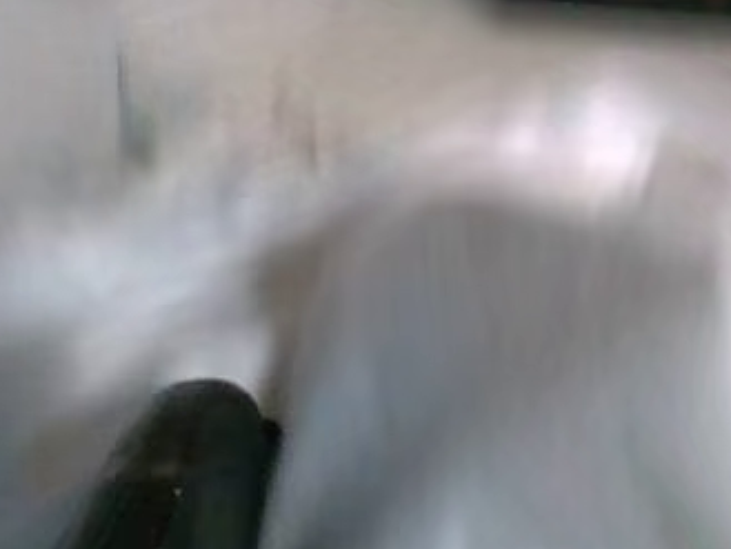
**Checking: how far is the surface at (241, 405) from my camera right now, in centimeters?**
The surface at (241, 405) appears at a camera distance of 8.4 centimeters.

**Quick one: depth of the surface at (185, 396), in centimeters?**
Seen from the camera, the surface at (185, 396) lies at a depth of 8.5 centimeters.

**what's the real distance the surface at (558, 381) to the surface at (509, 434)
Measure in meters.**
distance from the surface at (558, 381) to the surface at (509, 434) is roughly 0.006 meters

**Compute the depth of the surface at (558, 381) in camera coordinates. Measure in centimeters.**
From where the picture was taken, the surface at (558, 381) is about 7.4 centimeters away.

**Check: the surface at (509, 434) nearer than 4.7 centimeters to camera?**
no

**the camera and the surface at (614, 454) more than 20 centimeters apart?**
no

